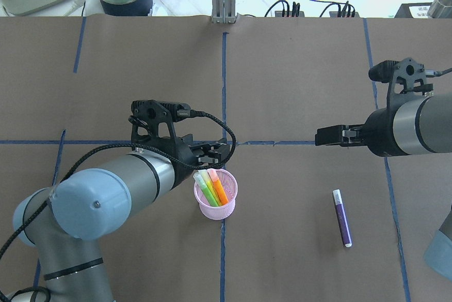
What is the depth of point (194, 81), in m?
0.962
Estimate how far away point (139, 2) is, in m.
1.113
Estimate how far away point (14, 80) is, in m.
0.957
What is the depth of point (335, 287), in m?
0.779
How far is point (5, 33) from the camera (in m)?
1.019
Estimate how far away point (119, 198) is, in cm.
40.5
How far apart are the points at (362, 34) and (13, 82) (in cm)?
96.1
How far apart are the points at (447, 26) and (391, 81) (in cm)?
72.3
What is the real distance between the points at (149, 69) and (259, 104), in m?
0.316
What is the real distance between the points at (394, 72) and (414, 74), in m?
0.033
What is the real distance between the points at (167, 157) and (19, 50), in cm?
77.4
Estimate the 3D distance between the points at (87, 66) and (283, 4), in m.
0.626
